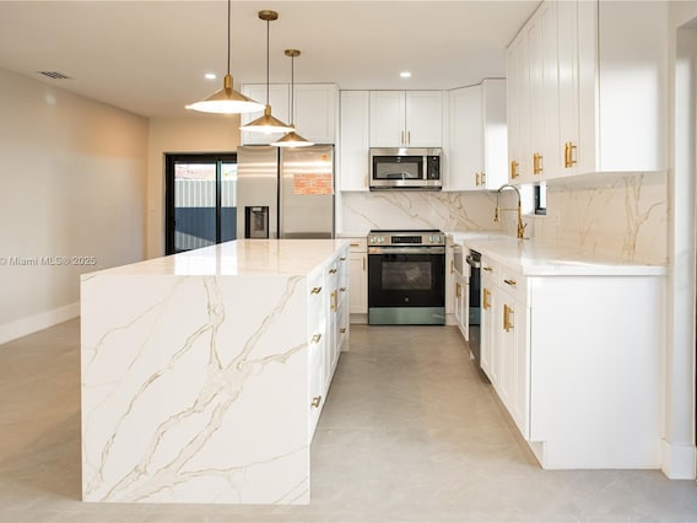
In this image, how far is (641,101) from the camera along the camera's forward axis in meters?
2.72

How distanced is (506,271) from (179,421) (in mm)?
1754

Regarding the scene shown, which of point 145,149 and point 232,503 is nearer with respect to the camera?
point 232,503

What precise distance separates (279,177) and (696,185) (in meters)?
3.99

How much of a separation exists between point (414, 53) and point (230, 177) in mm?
3996

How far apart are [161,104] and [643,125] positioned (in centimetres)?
550

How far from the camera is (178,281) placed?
2.32m

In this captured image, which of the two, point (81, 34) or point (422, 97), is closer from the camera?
point (81, 34)

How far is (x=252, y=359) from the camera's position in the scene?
2329mm

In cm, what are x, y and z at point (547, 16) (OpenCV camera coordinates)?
(112, -137, 351)

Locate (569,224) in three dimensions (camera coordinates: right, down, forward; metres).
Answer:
(1.44, -0.24, 4.08)

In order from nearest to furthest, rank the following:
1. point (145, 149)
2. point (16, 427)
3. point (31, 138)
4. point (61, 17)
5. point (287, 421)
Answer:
point (287, 421)
point (16, 427)
point (61, 17)
point (31, 138)
point (145, 149)

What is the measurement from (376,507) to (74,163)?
5.26 metres

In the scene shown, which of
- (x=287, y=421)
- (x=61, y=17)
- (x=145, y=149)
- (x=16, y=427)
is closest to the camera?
(x=287, y=421)

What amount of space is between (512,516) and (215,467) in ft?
3.65

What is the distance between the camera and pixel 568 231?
4.09m

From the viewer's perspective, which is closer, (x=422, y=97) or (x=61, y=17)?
(x=61, y=17)

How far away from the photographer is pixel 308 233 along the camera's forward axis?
5.98 metres

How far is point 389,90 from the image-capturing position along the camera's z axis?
617 cm

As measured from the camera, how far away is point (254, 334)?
7.62 feet

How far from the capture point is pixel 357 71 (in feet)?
17.7

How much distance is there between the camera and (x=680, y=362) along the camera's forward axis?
8.57ft

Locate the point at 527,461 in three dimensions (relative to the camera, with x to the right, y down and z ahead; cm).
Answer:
(79, 89, 278)
